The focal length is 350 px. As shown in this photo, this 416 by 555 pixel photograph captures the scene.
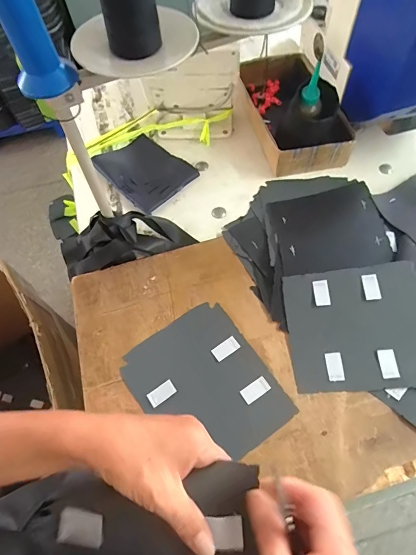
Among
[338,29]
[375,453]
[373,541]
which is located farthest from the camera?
[373,541]

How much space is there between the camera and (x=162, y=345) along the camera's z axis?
0.509 metres

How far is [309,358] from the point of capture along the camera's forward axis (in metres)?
0.486

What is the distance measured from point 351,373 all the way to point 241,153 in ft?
1.443

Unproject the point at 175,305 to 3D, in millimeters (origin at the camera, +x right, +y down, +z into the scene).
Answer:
(-49, 43, 535)

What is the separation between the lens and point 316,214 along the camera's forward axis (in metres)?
0.574

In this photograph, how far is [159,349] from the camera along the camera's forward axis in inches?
19.90

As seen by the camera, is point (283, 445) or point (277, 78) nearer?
point (283, 445)

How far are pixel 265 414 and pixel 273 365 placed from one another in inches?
2.58

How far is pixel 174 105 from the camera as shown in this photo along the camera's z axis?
698 mm

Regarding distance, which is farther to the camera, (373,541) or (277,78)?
(373,541)

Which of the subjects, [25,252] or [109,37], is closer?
[109,37]

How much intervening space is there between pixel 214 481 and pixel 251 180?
52.0 centimetres

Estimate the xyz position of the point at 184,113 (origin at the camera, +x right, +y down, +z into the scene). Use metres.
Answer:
(-0.046, -0.325, 0.703)

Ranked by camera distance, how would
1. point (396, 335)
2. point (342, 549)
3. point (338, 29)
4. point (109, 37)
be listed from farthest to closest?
point (338, 29)
point (396, 335)
point (109, 37)
point (342, 549)

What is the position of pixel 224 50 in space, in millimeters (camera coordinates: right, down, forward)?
(29, -382, 597)

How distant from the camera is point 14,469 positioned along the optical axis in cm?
24.4

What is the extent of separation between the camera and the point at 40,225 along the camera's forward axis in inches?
72.39

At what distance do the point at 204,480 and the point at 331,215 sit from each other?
447 mm

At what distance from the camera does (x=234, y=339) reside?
504 millimetres

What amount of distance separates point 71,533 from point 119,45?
42.7 cm

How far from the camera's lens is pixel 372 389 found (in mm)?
464

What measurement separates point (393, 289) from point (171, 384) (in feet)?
1.102
